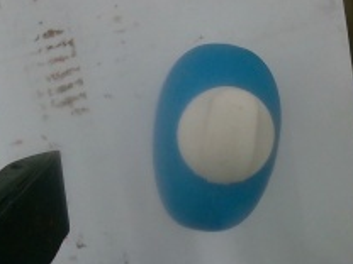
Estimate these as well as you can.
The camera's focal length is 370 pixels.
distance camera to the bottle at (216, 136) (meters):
0.125
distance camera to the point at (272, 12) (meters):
0.307
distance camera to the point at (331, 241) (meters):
0.321
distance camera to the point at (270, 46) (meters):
0.309
